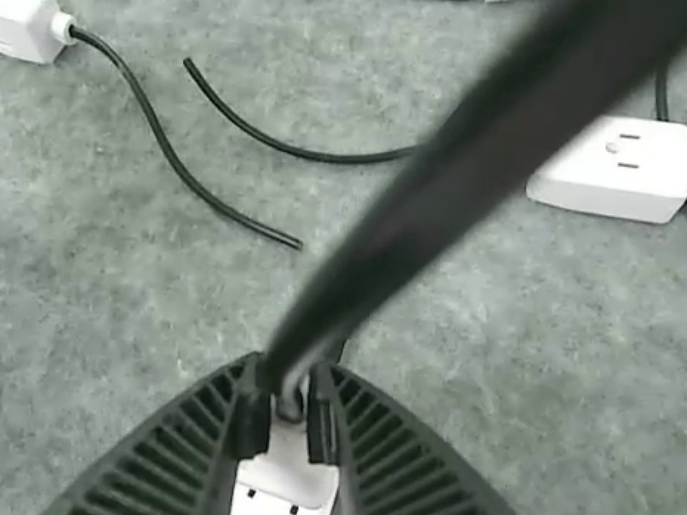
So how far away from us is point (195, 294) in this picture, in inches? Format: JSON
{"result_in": 8.7}
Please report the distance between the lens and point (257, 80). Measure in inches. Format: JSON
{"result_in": 10.4}
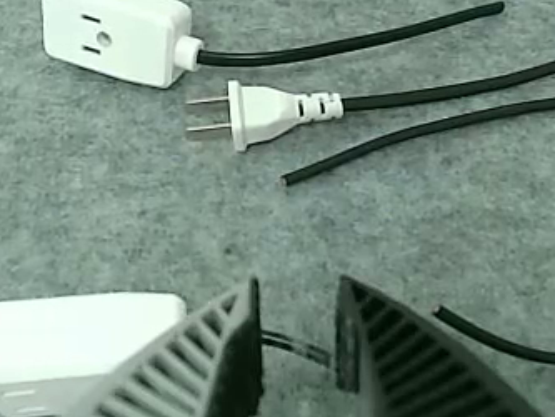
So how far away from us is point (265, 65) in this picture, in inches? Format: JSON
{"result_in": 11.2}
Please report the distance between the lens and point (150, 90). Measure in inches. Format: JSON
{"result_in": 10.9}
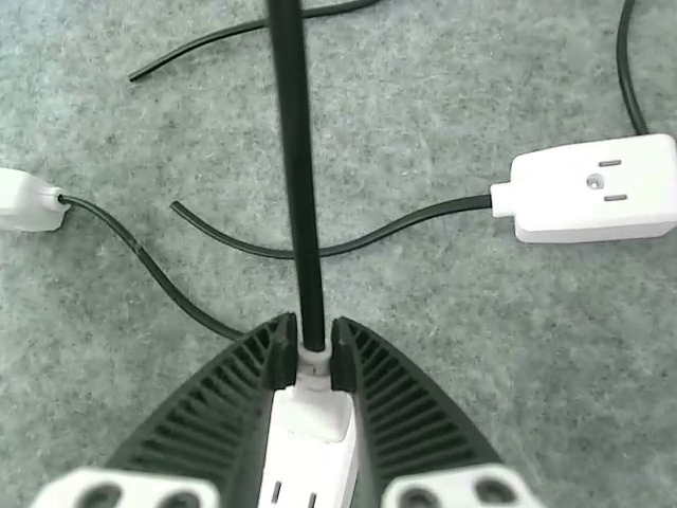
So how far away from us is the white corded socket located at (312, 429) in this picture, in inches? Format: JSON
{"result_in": 5.3}
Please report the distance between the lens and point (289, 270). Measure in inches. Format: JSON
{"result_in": 7.5}
